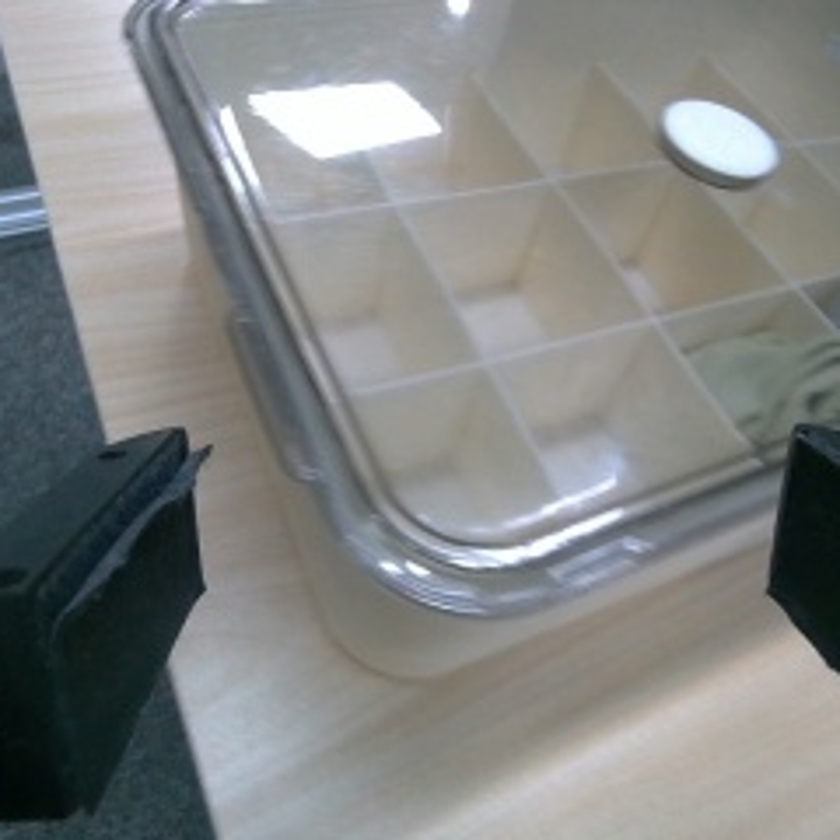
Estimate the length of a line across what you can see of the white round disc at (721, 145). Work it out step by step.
Physical size ~ 3.6 cm
Opposite edges: (660, 115), (773, 172)
Size in the image = sqrt((773 - 660)**2 + (172 - 115)**2) = 127 px
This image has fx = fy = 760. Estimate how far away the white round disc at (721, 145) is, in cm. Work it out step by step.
Distance = focal length * physical size / size in the image = 760 * 3.6 / 127 = 21.5 cm
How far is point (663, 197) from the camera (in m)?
0.282
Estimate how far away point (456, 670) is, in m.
0.202
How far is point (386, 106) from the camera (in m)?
0.276
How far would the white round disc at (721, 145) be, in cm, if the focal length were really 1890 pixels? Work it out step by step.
Distance = focal length * physical size / size in the image = 1890 * 3.6 / 127 = 53.6 cm
